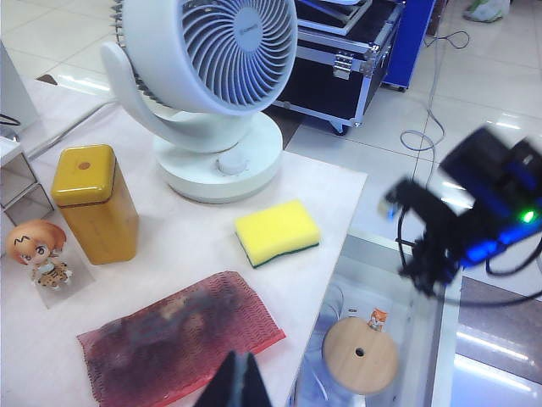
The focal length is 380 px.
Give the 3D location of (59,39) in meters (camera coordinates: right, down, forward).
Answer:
(-1.478, -1.116, 2.608)

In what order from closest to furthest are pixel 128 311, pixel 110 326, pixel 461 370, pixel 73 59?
pixel 110 326 → pixel 128 311 → pixel 461 370 → pixel 73 59

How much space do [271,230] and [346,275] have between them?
24.6cm

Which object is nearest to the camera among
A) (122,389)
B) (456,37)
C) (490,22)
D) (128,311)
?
(122,389)

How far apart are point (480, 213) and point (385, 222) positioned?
47.44 inches

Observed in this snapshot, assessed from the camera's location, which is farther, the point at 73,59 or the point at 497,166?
the point at 73,59

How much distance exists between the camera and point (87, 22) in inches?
109.99

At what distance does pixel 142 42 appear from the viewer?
41.7 centimetres

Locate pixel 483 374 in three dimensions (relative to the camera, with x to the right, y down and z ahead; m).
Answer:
(0.627, 0.517, 1.176)

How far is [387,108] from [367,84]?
526 millimetres

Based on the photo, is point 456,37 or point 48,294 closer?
point 48,294

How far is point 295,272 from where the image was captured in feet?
1.684

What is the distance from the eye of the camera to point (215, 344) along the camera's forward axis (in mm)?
420

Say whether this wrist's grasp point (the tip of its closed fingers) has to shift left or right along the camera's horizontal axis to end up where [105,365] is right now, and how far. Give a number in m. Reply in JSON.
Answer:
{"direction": "left", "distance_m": 0.169}

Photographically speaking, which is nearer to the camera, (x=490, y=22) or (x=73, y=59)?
(x=73, y=59)

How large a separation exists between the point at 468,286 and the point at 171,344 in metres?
1.268

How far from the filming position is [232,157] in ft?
1.881

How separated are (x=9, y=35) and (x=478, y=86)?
3110 mm

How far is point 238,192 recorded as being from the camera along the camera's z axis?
0.576 metres

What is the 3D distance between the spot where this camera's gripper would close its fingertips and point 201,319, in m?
0.360

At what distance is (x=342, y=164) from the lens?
1832 mm

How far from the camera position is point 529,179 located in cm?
35.2

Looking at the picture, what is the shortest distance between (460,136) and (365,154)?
0.538 m

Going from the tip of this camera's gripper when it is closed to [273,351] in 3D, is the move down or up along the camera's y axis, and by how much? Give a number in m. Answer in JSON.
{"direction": "down", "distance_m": 0.130}

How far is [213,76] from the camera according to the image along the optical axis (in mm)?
437

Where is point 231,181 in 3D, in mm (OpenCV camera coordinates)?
(-68, -34, 558)

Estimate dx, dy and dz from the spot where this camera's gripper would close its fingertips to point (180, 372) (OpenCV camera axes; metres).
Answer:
(-0.092, 0.137, 0.306)
